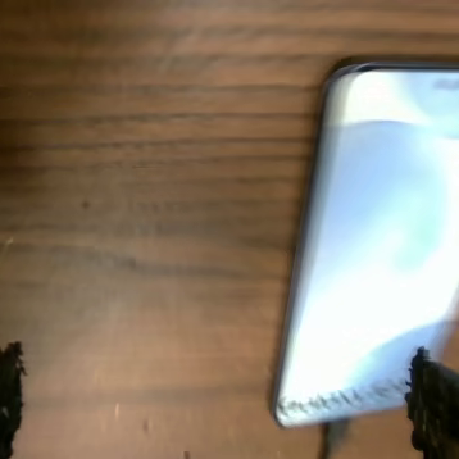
* **lateral and vertical end effector move to the phone located at (432, 127):** 0.067 metres to the right, 0.045 metres up
* **jaw tips to the phone located at (432, 127) forward along the approach axis:** 0.059 metres
